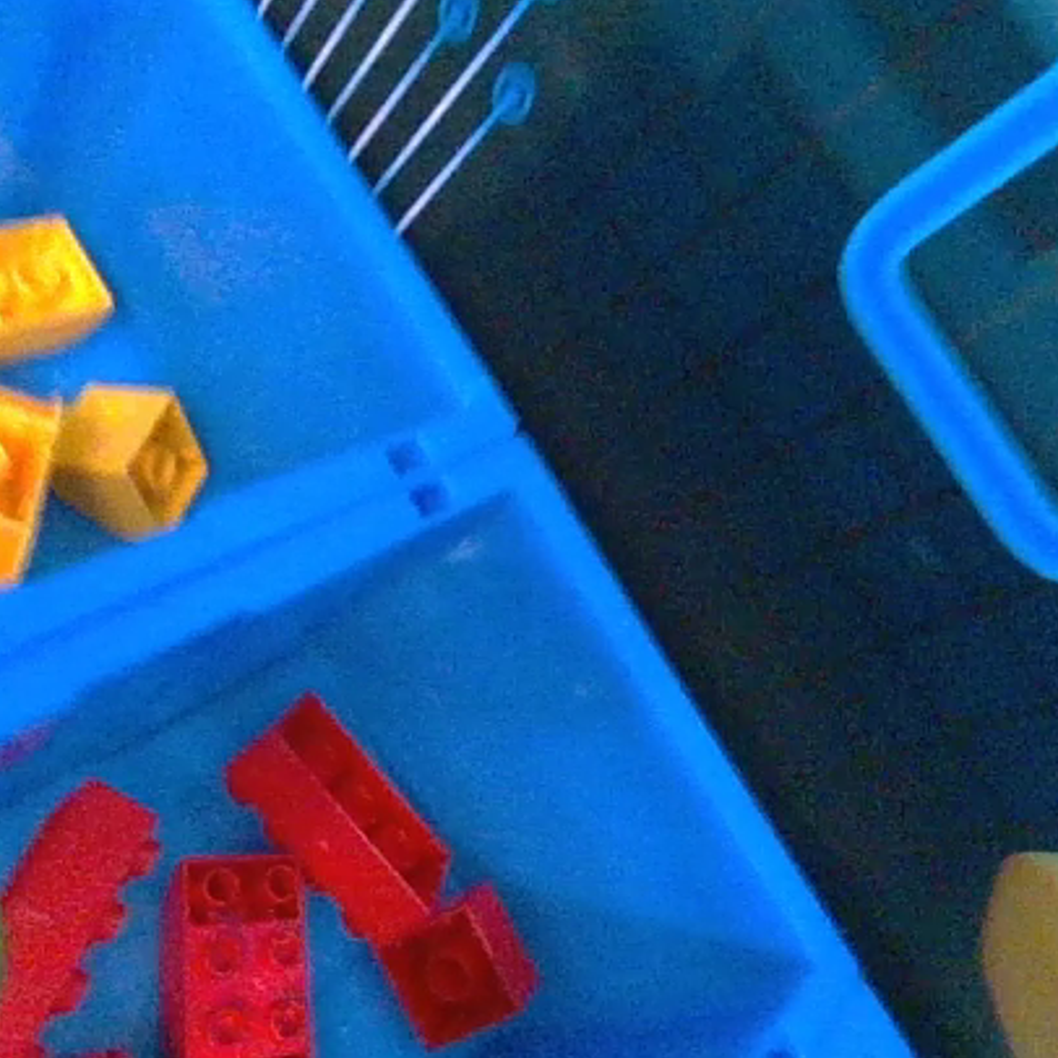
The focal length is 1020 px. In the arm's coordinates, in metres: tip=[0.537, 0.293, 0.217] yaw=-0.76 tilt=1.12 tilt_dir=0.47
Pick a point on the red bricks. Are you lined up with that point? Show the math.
Red bricks: pixel (251, 955)
Going straight down, the gripper lands at: (33, 1046)
Offset right in the picture ~ 0.048 m
Offset up in the picture ~ 0.024 m
Picture right, in the arm's axes = (cos(yaw), sin(yaw)) = (cos(-0.76), sin(-0.76)) = (0.725, -0.689)
Picture up, in the arm's axes = (-sin(yaw), cos(yaw)) = (0.689, 0.725)
Move = offset right * picture right + offset up * picture up = 0.048 * (0.725, -0.689) + 0.024 * (0.689, 0.725) = (0.051, -0.016) m
Target = tip + move = (0.537, 0.293) + (0.051, -0.016) = (0.588, 0.277) m
Distance to move = sqrt(0.051**2 + (-0.016)**2) = 0.053 m
Lined up (within 0.02 m)? 0.053 >= 0.02, so no
